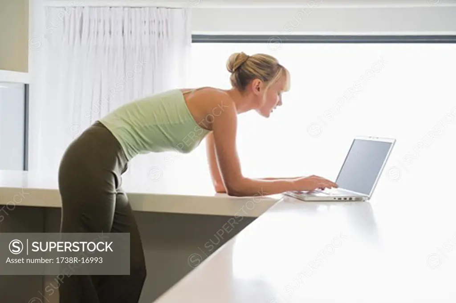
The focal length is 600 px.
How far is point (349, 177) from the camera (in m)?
2.02
